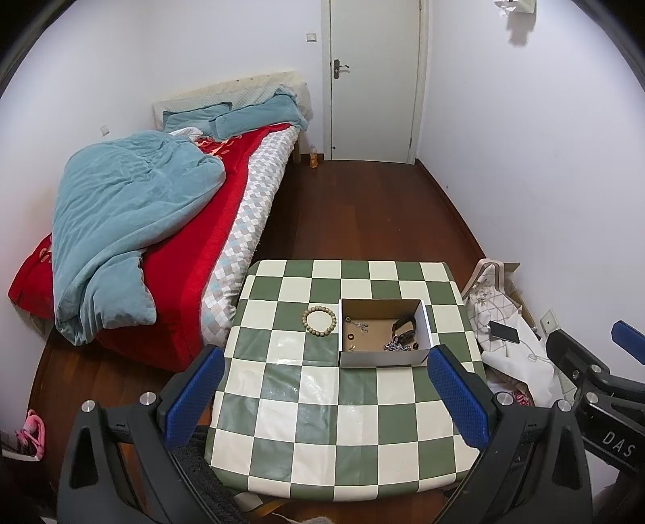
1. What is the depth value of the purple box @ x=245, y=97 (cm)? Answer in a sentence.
I can't tell, because I don't see any purple box.
2. Find the depth of the box @ x=383, y=357. [cm] Tell me briefly.
Depth: 43.8 cm.
3. If I drew a straight line from the tabletop @ x=335, y=423 to the surface at x=275, y=457, how long would it be (cm)? Answer in a sentence.
It's about 12.8 cm.
4. Guess how far the surface at x=177, y=231 is from the lens. [cm] Tell me briefly.
Roughly 69.4 cm.
